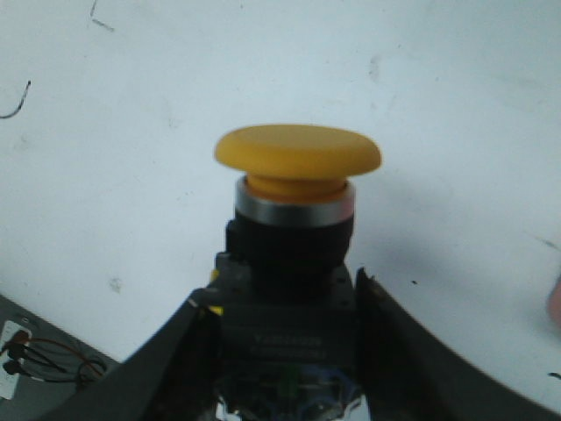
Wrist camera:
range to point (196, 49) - 28 cm
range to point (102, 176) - 29 cm
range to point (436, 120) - 26 cm
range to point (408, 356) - 8 cm
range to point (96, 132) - 29 cm
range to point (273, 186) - 9 cm
